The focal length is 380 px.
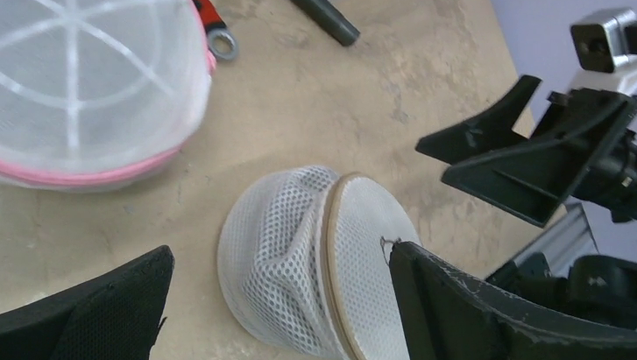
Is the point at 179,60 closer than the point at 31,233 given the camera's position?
Yes

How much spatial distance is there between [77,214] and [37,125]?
116 millimetres

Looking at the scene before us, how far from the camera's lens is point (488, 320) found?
8.4 centimetres

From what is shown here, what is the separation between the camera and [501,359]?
0.079 m

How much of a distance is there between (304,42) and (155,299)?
35.7 centimetres

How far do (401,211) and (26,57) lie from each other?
0.291 meters

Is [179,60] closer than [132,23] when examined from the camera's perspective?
No

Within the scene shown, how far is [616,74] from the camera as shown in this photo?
0.282 m

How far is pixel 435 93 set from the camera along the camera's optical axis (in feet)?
1.785

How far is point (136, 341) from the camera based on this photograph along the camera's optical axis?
11.4 cm

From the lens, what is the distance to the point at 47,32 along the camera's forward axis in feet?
0.573

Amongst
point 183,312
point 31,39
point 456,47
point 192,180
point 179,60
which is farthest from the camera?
point 456,47

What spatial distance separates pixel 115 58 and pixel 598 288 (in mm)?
516

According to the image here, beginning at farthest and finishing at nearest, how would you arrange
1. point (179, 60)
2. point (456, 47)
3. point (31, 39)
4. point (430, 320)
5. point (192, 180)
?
point (456, 47) > point (192, 180) > point (179, 60) > point (31, 39) > point (430, 320)

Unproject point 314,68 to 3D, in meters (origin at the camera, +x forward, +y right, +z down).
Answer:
(0.424, -0.004, -0.124)

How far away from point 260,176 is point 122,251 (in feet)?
0.444

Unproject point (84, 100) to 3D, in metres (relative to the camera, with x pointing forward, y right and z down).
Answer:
(0.183, -0.117, -0.040)

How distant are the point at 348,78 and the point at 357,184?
19.3cm

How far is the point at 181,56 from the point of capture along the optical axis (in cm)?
22.5

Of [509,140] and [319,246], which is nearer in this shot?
[319,246]

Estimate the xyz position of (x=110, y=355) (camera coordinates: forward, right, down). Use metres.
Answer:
(0.099, -0.057, 0.048)

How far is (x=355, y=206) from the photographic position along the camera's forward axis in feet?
0.944

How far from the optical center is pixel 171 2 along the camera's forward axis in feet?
0.731
